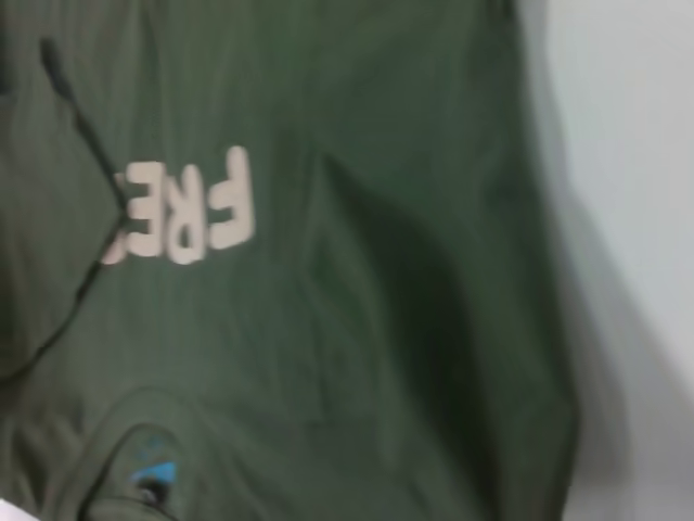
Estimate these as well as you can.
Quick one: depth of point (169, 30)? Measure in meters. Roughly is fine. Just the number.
0.38
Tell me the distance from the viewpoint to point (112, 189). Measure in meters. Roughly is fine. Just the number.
0.41
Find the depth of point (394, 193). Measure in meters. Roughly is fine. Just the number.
0.27
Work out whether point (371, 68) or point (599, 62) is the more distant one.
point (371, 68)
